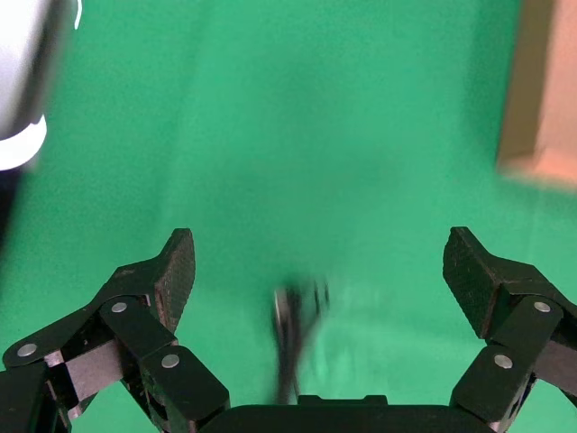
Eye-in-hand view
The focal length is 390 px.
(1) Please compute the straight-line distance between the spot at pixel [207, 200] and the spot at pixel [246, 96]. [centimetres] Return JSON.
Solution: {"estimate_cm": 8.7}
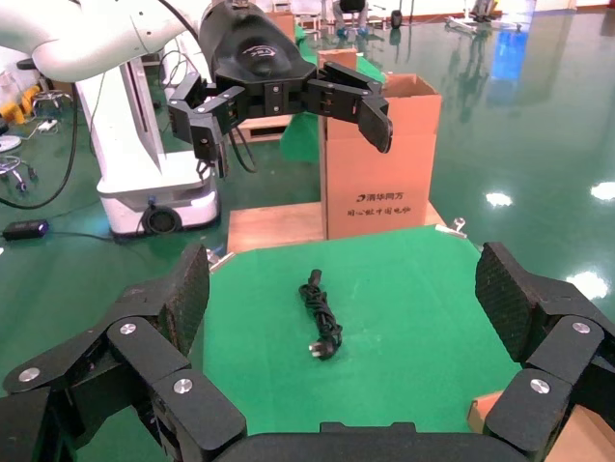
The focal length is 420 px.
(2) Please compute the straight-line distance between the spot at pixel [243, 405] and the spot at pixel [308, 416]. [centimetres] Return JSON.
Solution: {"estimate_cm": 9.9}
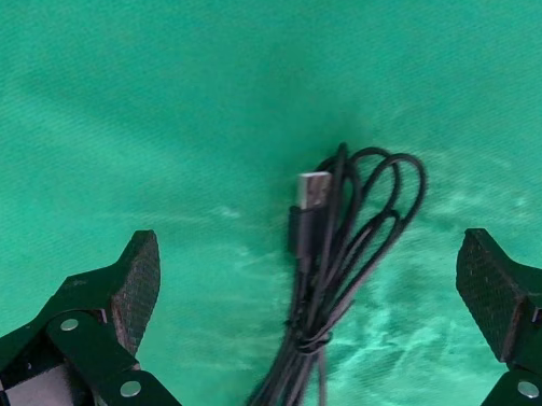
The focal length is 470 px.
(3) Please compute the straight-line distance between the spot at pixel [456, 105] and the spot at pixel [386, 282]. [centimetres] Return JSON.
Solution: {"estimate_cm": 7.4}
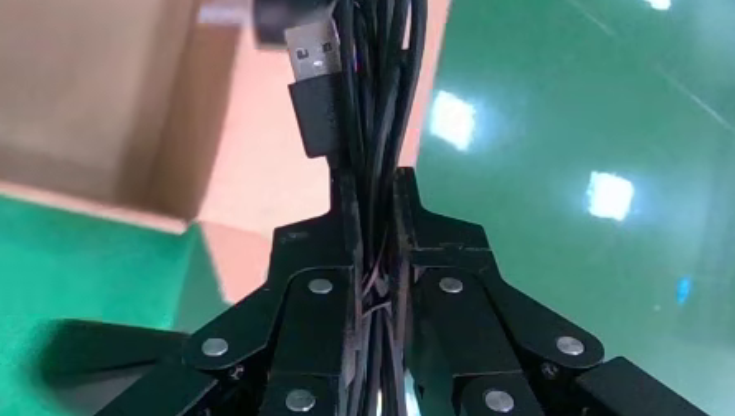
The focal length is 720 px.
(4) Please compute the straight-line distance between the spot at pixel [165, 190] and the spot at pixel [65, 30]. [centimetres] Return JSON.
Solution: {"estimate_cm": 10.9}
